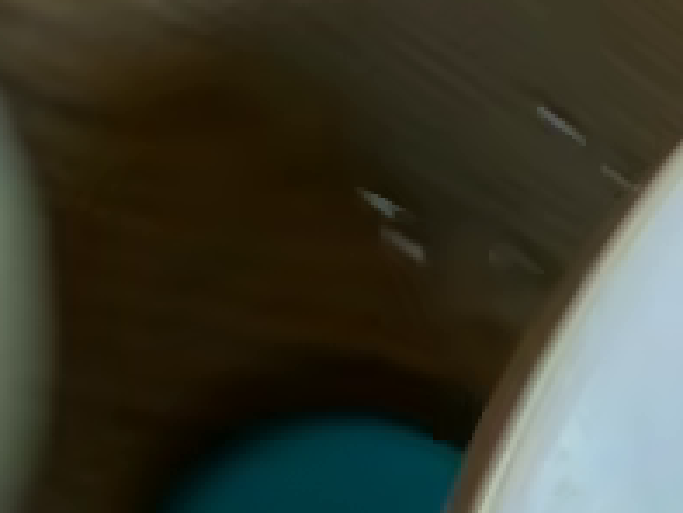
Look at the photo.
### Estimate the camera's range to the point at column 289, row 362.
272 millimeters.

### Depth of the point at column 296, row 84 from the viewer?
274 millimeters.

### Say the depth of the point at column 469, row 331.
290 millimeters.

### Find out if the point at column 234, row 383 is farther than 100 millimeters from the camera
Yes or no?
Yes.

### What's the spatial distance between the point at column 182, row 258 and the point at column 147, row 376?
28 millimeters.

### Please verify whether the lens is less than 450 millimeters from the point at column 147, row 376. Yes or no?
Yes.

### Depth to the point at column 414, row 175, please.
285 millimeters.

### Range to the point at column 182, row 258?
264 millimeters.

